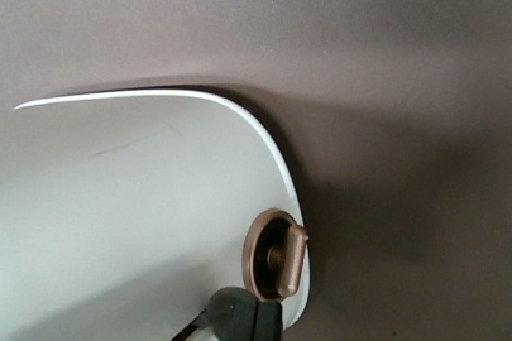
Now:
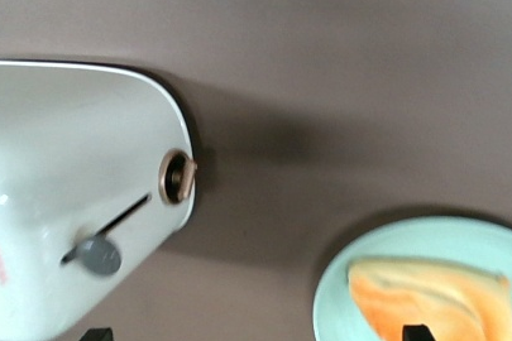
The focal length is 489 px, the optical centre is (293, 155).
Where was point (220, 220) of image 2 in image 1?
[353, 312]
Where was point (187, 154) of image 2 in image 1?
[291, 215]
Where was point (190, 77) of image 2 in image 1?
[287, 91]
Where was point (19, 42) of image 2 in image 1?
[74, 72]
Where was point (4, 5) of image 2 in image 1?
[53, 27]
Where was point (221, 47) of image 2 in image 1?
[335, 33]
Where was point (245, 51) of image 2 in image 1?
[375, 33]
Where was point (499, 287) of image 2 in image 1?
out of view
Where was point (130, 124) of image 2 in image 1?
[188, 174]
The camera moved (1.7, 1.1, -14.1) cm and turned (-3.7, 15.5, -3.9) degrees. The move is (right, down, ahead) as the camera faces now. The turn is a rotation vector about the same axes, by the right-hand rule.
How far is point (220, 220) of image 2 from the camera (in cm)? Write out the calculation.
In image 1: (353, 312)
Lens distortion: small
Without the rotation = (353, 312) rotated by (3.7, -15.5, 3.9) degrees = (210, 278)
Parallax in y = 278 - 220 = 58 px
Pixels from centre = 278 - 155 = 123 px
Depth = (focal length * move down - pixels from centre * move ahead) / parallax = (489 * 1.1 - 123 * (-14.1)) / 58 = (537.9 - (-1734.3)) / 58 = 2272.2 / 58 = 39.2 cm
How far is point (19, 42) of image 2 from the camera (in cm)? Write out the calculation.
In image 1: (74, 72)
Lens distortion: small
Without the rotation = (74, 72) rotated by (3.7, -15.5, 3.9) degrees = (-108, -3)
Parallax in x = -108 - 19 = -127 px
Pixels from centre = -108 - 293 = -401 px
Depth = (focal length * move right - pixels from centre * move ahead) / parallax = (489 * 1.7 - (-401) * (-14.1)) / (-127) = (831.3 - 5654.1) / (-127) = -4822.8 / (-127) = 38.0 cm
